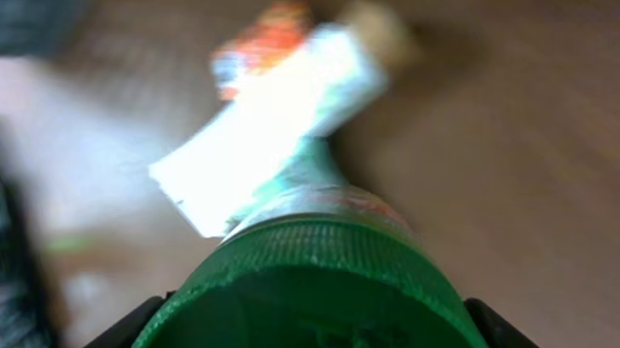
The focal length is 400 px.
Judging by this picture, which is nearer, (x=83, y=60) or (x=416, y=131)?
(x=416, y=131)

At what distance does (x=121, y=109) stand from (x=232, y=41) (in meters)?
0.147

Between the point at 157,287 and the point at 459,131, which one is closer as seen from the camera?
the point at 459,131

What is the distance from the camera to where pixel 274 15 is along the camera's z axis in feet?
0.999

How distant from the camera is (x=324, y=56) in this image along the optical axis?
26.5 centimetres

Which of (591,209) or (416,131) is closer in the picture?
(591,209)

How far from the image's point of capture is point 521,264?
9.17 inches

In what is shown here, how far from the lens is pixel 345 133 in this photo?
0.965ft

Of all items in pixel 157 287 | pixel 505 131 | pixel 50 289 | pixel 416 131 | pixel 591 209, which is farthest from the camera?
pixel 50 289

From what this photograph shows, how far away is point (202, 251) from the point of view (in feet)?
1.112

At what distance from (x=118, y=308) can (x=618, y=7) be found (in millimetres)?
453

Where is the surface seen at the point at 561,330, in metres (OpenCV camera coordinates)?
(0.142, 0.088, 0.220)

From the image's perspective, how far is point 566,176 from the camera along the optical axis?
229 millimetres

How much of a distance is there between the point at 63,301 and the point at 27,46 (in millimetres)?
290

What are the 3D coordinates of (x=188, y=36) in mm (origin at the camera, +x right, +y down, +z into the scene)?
(-117, -132, 379)

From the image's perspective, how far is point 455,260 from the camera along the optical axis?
249 mm

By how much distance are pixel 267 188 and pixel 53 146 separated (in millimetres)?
324

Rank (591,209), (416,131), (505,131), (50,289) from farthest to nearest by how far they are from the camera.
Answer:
(50,289)
(416,131)
(505,131)
(591,209)

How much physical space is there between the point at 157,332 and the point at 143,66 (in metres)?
0.388

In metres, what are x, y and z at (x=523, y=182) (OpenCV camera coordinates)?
(0.129, 0.005, 0.238)

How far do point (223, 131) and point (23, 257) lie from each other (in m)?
0.321

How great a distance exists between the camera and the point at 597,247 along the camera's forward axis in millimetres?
218

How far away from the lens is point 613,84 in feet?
0.736
